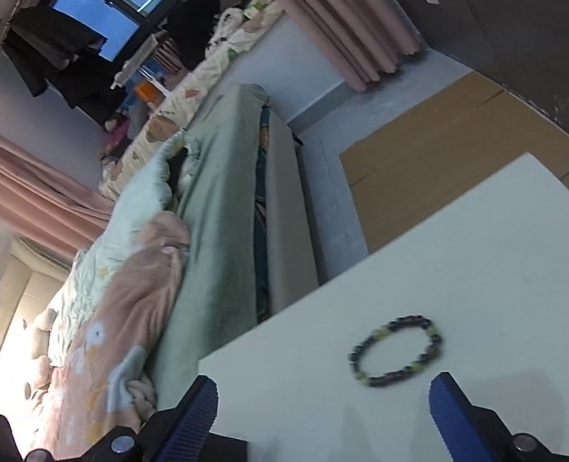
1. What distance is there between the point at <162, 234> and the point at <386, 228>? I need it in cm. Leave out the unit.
61.5
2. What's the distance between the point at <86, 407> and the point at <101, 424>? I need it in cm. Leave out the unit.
7.0
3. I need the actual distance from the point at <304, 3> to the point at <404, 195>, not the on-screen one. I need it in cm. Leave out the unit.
96.9
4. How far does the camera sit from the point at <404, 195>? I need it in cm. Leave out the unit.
96.6
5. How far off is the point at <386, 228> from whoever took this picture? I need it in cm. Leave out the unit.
94.4
